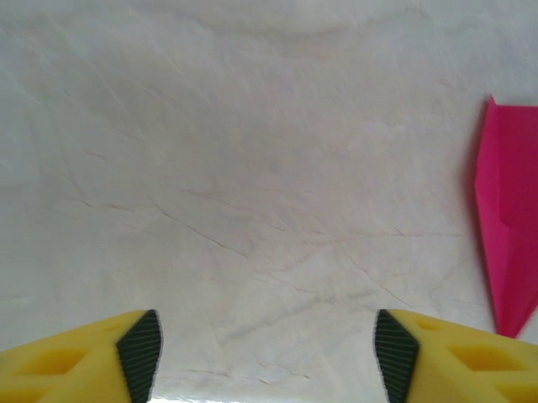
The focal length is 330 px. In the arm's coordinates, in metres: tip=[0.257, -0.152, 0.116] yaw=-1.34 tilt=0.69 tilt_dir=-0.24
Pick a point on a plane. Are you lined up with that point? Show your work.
Plane: at (508, 227)
Going straight down, the gripper lands at: (202, 289)
Gap right in the image ≈ 0.238 m
Gap up in the image ≈ 0.039 m
Image right, in the arm's axes = (cos(yaw), sin(yaw)) = (cos(-1.34), sin(-1.34)) = (0.229, -0.973)
Image up, in the arm's axes = (-sin(yaw), cos(yaw)) = (0.973, 0.229)
Move = gap right * image right + gap up * image up = 0.238 * (0.229, -0.973) + 0.039 * (0.973, 0.229) = (0.092, -0.223) m
Goal = tip + move = (0.257, -0.152) + (0.092, -0.223) = (0.349, -0.375) m
Length of the move = sqrt(0.092^2 + (-0.223)^2) = 0.241 m
Lined up (within 0.02 m)? 0.241 >= 0.02, so no
